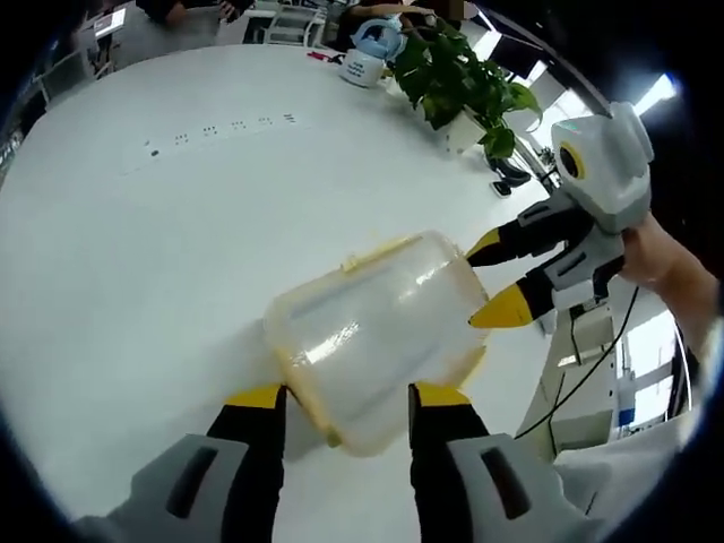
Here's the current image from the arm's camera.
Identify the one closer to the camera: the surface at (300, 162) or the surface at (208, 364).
The surface at (208, 364)
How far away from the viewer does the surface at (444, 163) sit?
~17.5 inches
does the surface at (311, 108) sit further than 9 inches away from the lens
Yes
